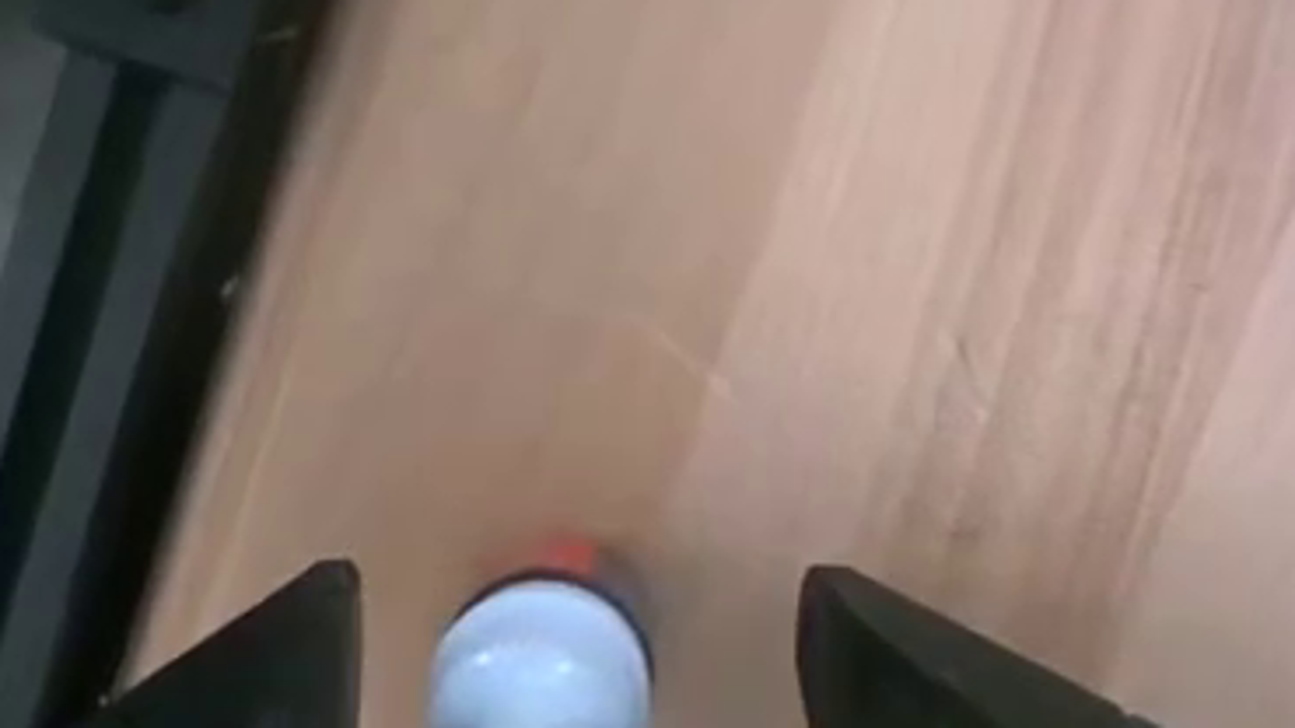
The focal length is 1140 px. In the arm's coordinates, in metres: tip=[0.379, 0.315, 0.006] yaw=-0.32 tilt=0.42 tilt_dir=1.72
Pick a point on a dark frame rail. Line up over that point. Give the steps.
Dark frame rail: at (15, 523)
Spot straight below the gripper: (597, 643)
Offset right in the image ≈ -0.066 m
Offset up in the image ≈ 0.011 m
Image right, in the arm's axes = (cos(yaw), sin(yaw)) = (cos(-0.32), sin(-0.32)) = (0.949, -0.315)
Image up, in the arm's axes = (-sin(yaw), cos(yaw)) = (0.315, 0.949)
Move = offset right × image right + offset up × image up = -0.066 × (0.949, -0.315) + 0.011 × (0.315, 0.949) = (-0.059, 0.031) m
New position = tip + move = (0.379, 0.315) + (-0.059, 0.031) = (0.320, 0.346) m
Distance to move = √((-0.059)² + 0.031²) = 0.067 m
Lined up before moving (within 0.02 m)? 0.067 ≥ 0.02, so no
